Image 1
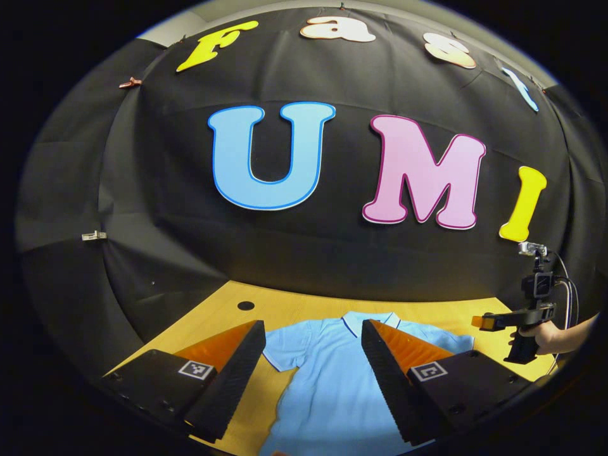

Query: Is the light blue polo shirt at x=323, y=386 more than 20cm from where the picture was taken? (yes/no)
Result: Yes.
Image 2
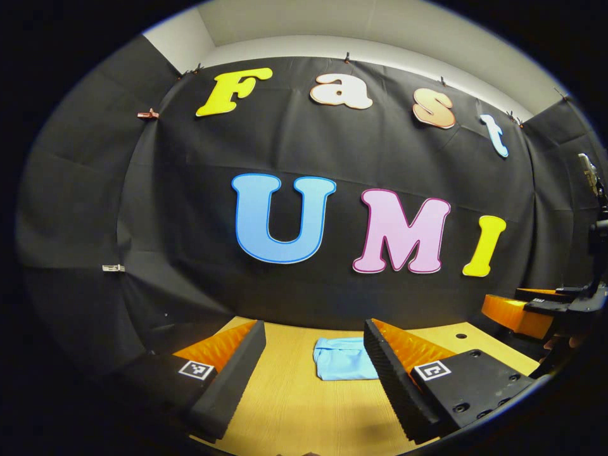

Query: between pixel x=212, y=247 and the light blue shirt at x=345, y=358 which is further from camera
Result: pixel x=212, y=247
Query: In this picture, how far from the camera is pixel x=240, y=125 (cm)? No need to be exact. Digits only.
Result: 64
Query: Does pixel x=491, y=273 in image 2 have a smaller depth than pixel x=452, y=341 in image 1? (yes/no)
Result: No.
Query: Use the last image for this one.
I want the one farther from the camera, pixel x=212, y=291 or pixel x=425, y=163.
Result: pixel x=212, y=291
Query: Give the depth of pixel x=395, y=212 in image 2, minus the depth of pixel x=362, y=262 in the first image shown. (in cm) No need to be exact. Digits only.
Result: 8
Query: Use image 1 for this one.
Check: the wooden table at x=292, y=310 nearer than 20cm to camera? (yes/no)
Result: No.
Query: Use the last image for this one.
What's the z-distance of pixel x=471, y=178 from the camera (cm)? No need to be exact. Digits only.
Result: 58
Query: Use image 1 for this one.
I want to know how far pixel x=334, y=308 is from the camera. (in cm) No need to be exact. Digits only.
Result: 57
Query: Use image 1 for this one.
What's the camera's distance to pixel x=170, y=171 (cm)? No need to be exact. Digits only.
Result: 52
